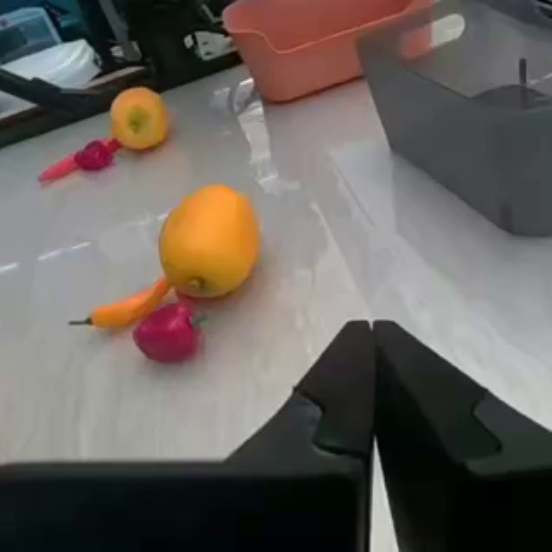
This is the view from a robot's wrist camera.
Aligning the TCP with the fruit at (209,232) requires a shift to the left.
The fruit at (209,232) appears at a camera distance of 309 mm.
